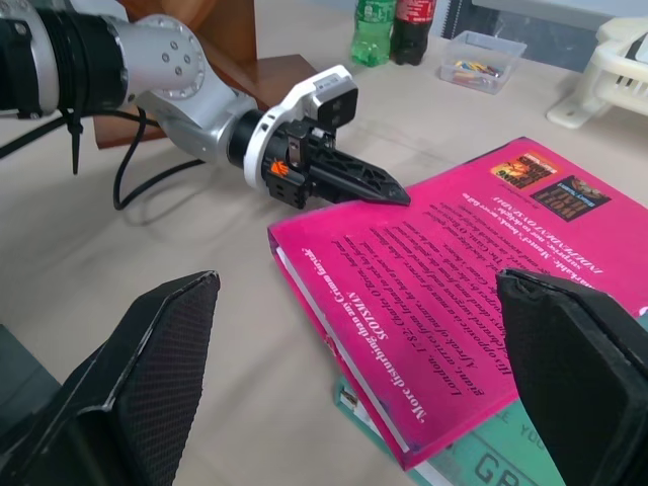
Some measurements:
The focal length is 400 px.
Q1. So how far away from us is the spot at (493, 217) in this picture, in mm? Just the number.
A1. 277

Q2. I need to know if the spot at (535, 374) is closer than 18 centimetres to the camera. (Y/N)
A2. Y

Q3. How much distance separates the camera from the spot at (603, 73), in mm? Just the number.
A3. 428

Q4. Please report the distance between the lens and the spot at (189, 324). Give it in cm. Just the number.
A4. 8.2

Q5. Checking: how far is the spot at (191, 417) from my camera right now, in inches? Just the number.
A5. 3.2

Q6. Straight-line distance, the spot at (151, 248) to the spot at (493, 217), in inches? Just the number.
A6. 10.1

